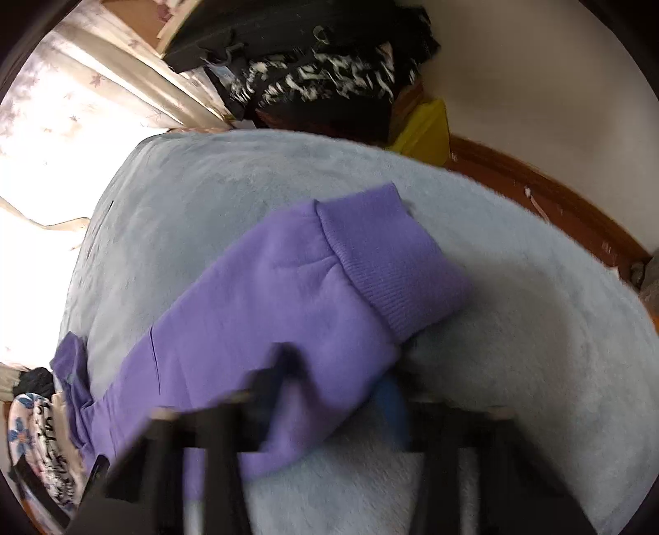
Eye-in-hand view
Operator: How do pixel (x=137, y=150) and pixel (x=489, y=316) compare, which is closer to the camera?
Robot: Should be pixel (x=489, y=316).
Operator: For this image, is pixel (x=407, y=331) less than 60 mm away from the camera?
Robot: no
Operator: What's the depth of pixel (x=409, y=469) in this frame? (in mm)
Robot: Depth: 85 mm.
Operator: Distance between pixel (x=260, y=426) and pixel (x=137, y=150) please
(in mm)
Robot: approx 978 mm
